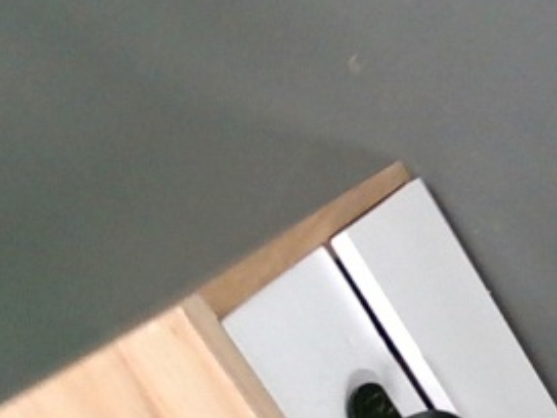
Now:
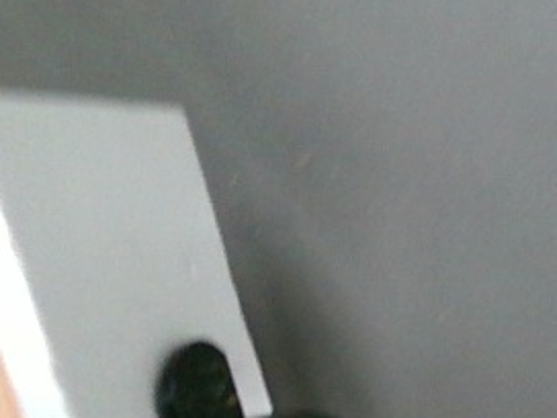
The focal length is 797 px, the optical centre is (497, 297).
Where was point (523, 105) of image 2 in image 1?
out of view
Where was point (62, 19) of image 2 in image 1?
[426, 39]
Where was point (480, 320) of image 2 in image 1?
out of view
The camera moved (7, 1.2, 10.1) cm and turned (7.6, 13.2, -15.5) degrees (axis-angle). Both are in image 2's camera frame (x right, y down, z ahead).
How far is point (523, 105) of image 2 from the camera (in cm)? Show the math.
Same point in image 1: out of view, so can't triangulate
Estimated depth ≈ 29.9 cm
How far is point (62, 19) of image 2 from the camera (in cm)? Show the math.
Same point in image 1: (426, 39)
Lens distortion: too large to triangulate
Estimated depth ≈ 30.8 cm
